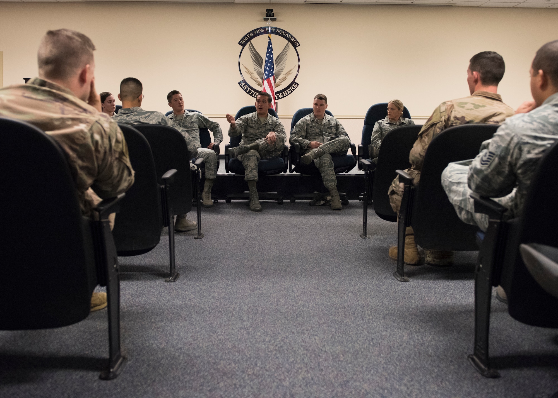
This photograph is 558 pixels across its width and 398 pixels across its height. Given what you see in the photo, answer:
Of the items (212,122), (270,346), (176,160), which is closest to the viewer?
(270,346)

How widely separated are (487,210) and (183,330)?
1.12 meters

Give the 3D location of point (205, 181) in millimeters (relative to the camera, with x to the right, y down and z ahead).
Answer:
(-707, -172, 3854)

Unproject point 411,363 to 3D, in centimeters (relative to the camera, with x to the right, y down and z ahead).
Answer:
(42, 53, 127)

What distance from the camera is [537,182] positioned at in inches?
37.0

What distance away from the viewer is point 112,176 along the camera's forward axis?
1.15 metres

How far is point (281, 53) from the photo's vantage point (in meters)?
6.47

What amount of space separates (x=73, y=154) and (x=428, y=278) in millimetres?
1703

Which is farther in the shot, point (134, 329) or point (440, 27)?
point (440, 27)

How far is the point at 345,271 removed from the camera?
83.5 inches

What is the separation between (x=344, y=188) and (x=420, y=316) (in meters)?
2.47

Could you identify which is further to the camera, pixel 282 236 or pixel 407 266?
pixel 282 236

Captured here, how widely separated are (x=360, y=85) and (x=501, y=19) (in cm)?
256

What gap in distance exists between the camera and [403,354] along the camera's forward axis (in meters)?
1.33

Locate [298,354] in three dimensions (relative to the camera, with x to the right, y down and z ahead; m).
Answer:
(0.07, 0.52, 1.32)

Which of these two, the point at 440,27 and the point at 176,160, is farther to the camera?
the point at 440,27

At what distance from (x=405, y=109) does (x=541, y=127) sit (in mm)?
3359

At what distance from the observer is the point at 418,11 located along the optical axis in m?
6.52

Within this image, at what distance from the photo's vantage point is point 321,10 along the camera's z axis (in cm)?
643

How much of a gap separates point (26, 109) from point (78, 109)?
12 cm

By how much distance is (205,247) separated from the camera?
100 inches

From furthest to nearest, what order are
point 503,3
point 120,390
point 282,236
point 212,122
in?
point 503,3, point 212,122, point 282,236, point 120,390

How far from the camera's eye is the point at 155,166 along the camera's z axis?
2.14 meters
